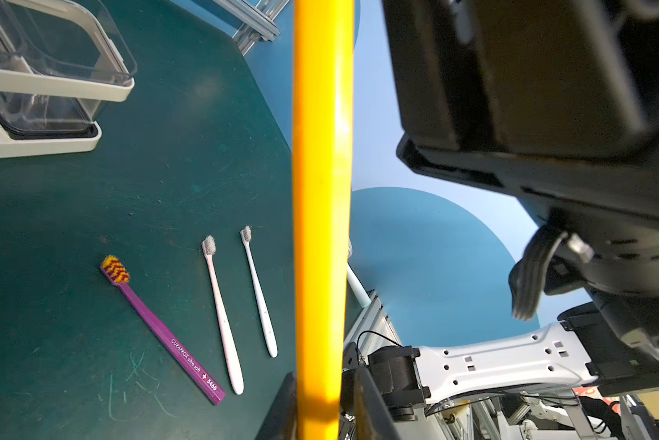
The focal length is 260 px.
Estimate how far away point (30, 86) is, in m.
0.18
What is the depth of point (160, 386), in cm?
24.9
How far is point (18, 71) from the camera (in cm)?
17.5
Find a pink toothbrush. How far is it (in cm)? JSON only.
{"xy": [113, 270], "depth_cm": 24.6}
